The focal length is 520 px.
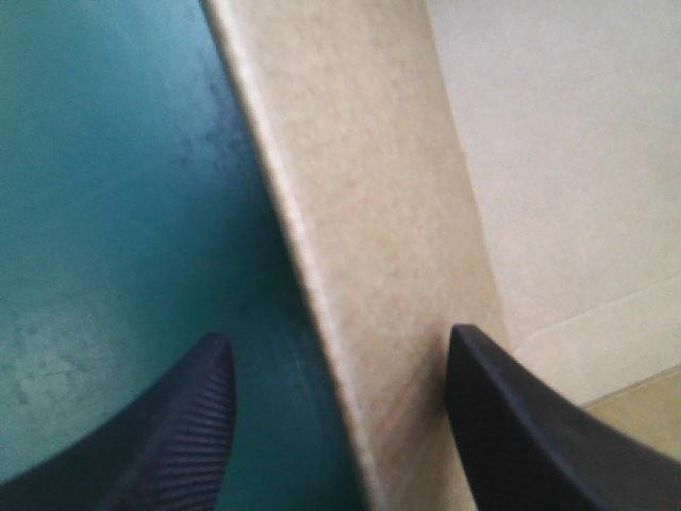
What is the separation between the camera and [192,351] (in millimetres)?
104

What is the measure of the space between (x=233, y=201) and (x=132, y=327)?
0.06m

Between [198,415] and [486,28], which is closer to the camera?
[198,415]

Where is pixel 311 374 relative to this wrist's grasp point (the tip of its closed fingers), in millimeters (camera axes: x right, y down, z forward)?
(-11, 22, 73)

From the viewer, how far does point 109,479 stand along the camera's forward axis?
6.5cm

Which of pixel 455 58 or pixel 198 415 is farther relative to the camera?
pixel 455 58

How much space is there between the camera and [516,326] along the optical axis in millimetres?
189

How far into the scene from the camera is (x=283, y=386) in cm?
19.3

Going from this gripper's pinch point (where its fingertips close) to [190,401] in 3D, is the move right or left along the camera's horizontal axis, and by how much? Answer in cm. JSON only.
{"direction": "left", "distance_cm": 2.6}

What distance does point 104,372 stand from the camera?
183 millimetres

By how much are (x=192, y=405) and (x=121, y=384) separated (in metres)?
0.11

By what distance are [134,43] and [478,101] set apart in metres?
0.11

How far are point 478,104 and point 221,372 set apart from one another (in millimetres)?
121

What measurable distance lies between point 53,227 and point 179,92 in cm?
6.1

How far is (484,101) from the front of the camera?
6.90 inches

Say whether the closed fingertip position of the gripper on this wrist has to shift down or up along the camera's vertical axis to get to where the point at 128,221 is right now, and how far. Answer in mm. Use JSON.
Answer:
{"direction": "up", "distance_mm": 34}

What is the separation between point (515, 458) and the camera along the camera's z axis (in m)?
0.08

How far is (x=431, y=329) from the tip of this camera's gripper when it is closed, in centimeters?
2.2

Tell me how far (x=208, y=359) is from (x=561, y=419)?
6.2cm

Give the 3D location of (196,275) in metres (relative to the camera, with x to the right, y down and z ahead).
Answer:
(-0.048, 0.016, 0.182)

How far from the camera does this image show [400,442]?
3.92 inches

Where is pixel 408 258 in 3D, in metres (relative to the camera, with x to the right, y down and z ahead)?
(0.016, 0.007, 0.119)

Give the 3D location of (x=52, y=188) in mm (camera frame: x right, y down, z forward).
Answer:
(-92, -13, 173)

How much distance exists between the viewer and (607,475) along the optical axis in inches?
2.53

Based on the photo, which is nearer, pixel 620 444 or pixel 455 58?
pixel 620 444
